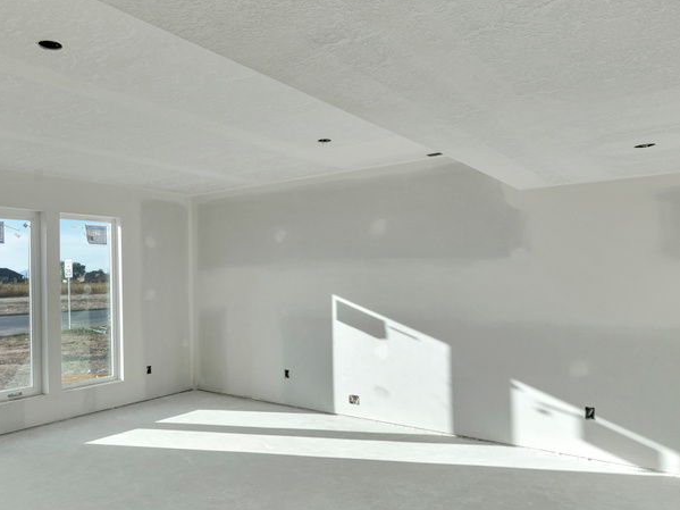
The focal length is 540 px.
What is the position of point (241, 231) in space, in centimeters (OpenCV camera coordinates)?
(-123, -29, 656)

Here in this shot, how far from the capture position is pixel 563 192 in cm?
473

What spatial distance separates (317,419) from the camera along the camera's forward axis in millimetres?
5600

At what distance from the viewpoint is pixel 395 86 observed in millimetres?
2225

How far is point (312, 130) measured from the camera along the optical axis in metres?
3.91

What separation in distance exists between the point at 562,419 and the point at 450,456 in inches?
38.0

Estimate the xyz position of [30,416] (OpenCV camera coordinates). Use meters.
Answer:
(-3.03, 1.58, 4.93)

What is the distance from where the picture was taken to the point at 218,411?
227 inches

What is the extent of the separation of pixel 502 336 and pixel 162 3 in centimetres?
420

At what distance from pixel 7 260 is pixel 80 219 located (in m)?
0.94

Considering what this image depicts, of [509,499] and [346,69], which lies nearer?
[346,69]

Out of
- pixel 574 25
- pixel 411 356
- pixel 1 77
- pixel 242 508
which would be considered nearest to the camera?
pixel 574 25

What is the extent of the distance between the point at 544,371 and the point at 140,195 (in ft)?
15.2

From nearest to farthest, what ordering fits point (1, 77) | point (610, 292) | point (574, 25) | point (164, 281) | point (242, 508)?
point (574, 25), point (1, 77), point (242, 508), point (610, 292), point (164, 281)

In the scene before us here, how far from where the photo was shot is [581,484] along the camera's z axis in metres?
3.98

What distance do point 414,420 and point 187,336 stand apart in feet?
10.3

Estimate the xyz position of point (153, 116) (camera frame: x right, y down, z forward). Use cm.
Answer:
(-122, -90, 342)

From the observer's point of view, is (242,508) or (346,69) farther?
(242,508)

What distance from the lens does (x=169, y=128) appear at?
3.72m

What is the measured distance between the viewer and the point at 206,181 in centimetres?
591

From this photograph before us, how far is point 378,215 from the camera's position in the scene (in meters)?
5.63

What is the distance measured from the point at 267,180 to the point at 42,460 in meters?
3.53
